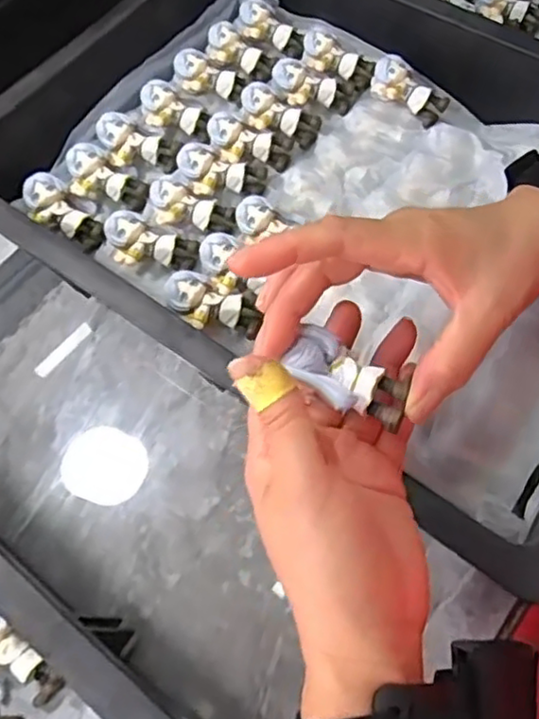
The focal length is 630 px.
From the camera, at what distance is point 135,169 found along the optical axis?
482 millimetres

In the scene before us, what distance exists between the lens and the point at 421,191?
1.395ft

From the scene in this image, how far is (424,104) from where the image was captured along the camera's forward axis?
0.440 m

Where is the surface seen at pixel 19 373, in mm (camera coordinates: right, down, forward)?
(-163, 4, 477)

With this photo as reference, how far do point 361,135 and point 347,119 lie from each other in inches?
0.83

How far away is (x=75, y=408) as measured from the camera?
45.8 centimetres

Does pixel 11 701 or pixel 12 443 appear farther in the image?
pixel 12 443

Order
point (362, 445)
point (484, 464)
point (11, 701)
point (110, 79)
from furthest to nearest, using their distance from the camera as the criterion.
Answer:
1. point (110, 79)
2. point (11, 701)
3. point (484, 464)
4. point (362, 445)

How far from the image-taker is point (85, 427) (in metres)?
0.451

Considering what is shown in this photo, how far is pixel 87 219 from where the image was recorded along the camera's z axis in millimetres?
464

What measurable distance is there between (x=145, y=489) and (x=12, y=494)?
8.3 cm

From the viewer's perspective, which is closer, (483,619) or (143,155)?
(483,619)

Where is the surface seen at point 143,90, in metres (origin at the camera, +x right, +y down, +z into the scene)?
(-0.092, -0.206, 0.481)

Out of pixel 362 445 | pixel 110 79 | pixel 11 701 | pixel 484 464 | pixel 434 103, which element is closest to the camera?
pixel 362 445

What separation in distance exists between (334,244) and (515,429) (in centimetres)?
17.3

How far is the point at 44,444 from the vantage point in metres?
0.454

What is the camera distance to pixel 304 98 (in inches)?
18.17

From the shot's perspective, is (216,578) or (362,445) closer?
(362,445)

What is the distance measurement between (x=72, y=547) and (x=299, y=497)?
9.12 inches

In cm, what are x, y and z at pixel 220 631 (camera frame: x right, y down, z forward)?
(-2.1, 14.6, 38.6)

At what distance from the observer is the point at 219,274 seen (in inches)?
16.50

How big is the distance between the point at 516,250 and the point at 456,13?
0.777 feet

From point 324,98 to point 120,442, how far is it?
0.283 m
